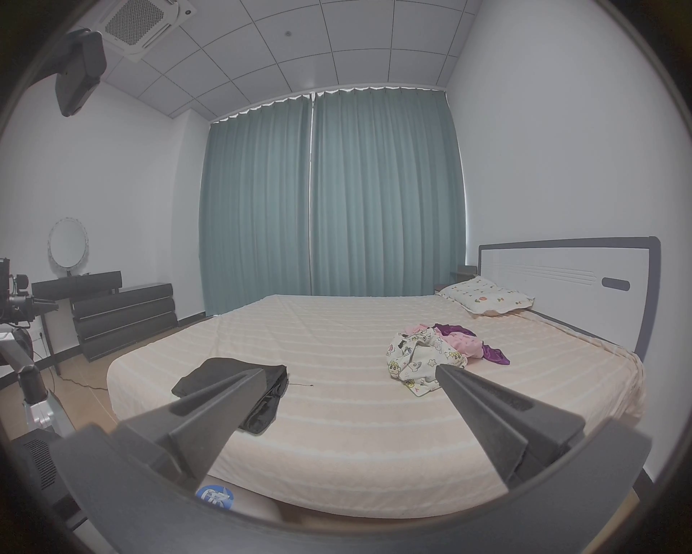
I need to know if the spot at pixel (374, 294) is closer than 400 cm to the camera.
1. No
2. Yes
2
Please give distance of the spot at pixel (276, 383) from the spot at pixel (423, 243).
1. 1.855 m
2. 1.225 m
1
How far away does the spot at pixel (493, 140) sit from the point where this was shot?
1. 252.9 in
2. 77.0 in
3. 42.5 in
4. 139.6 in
3
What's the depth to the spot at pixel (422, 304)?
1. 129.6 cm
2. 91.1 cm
1
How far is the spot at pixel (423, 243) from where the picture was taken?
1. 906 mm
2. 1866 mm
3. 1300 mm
2
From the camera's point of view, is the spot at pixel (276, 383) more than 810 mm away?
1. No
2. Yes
1
